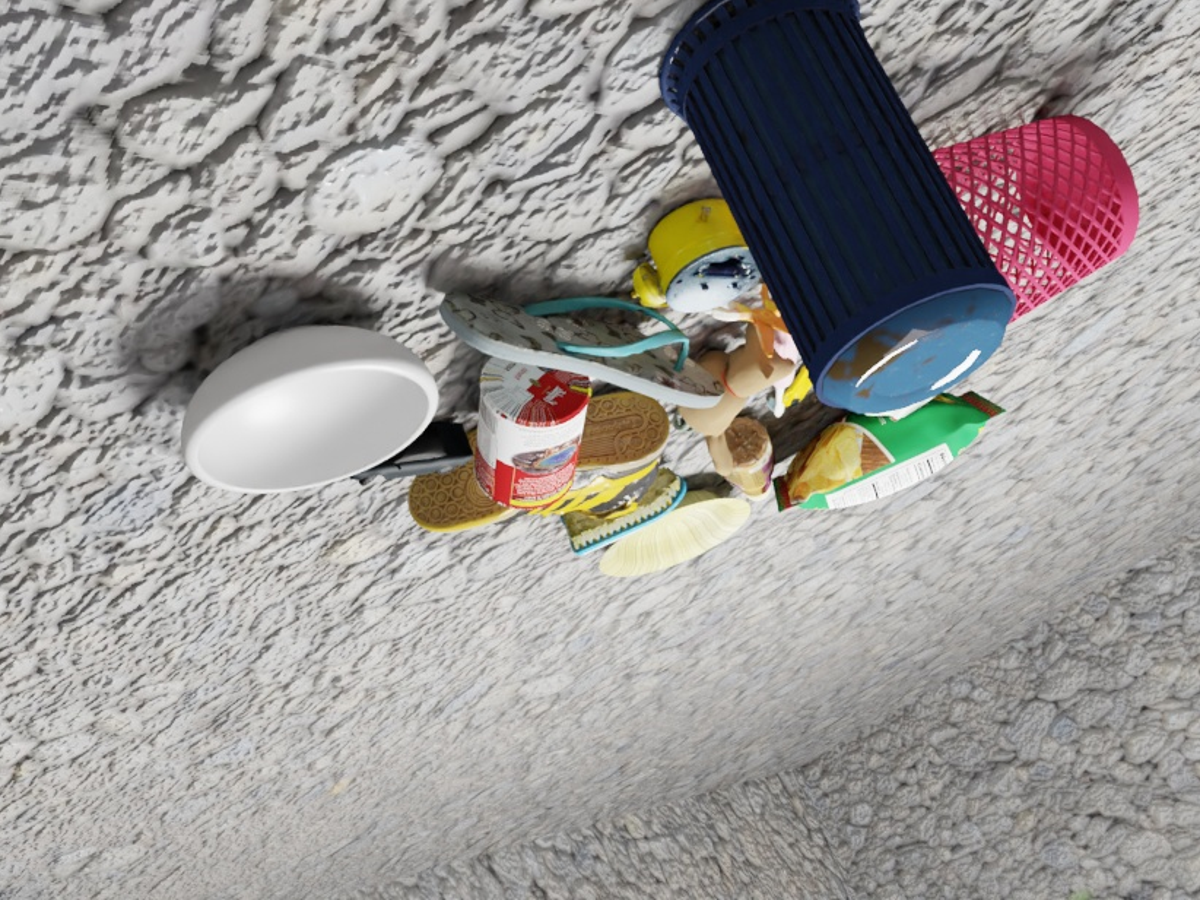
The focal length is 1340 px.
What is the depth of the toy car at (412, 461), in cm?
111.1
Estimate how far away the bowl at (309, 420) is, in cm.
95.2
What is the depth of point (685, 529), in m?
1.523
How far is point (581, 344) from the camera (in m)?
1.007
